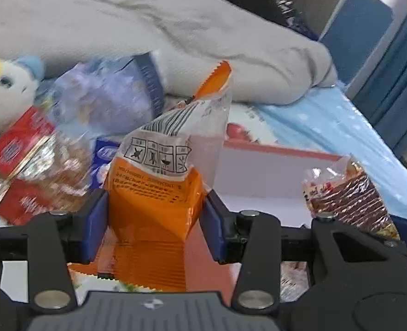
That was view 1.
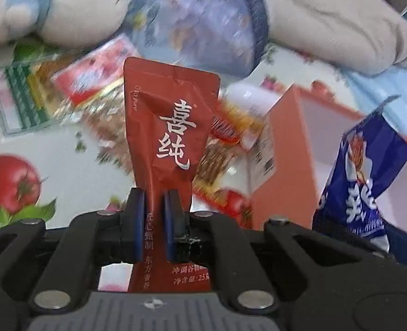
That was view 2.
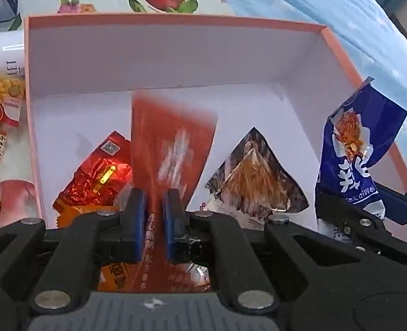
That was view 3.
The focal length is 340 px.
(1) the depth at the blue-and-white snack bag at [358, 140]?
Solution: 23.8 centimeters.
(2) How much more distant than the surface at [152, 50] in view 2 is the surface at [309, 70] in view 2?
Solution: 21.3 centimeters.
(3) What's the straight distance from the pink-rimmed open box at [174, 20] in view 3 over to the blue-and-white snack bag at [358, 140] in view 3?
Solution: 19.0 centimeters.
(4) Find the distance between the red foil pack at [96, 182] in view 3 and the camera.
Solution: 30.5 centimeters.
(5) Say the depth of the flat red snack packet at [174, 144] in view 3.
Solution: 17.2 centimeters.
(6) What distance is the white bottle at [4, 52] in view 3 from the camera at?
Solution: 27.3 centimeters.
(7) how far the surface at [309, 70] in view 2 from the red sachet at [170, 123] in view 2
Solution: 56.2 centimeters.
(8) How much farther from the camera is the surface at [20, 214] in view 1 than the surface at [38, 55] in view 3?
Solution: 11.6 centimeters.
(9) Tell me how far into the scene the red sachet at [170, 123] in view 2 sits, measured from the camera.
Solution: 18.0 centimeters.
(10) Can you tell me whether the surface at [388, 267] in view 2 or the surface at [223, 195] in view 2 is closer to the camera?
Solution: The surface at [388, 267] in view 2.
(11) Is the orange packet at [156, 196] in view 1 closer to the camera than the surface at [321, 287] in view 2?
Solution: No.
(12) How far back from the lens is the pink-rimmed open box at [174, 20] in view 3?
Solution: 29.2 centimeters.
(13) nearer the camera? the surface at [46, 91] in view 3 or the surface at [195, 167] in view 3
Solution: The surface at [195, 167] in view 3.
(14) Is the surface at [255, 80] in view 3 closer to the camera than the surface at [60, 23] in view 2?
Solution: No.
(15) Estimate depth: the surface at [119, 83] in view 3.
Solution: 35.4 centimeters.
